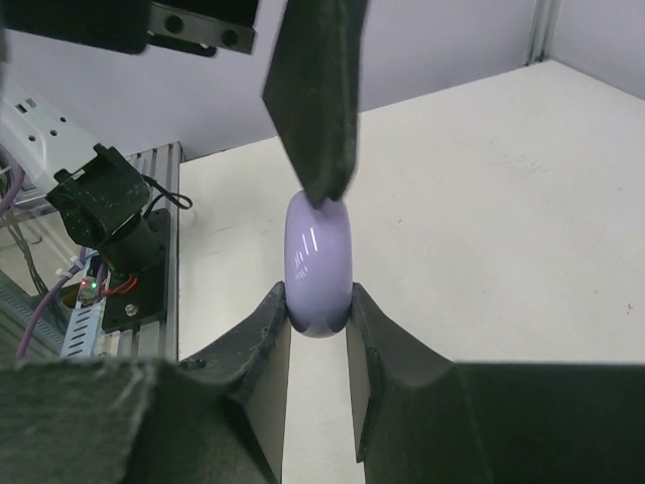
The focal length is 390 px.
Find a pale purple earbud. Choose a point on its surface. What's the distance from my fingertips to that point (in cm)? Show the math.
Where the fingertips would meet: at (320, 291), depth ≈ 14.9 cm
Pale purple earbud: at (318, 279), depth ≈ 11.6 cm
Ahead = object depth - fingertip depth = 11.6 - 14.9 = -3.3 cm
Right of the fingertips ≈ 0.0 cm
Down from the fingertips ≈ -0.7 cm
Straight-line distance = √(ahead² + right² + down²) = √((-3.3)² + 0.0² + (-0.7)²) = 3.4 cm
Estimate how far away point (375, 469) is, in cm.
7.8
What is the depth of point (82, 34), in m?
0.123
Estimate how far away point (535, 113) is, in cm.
59.4
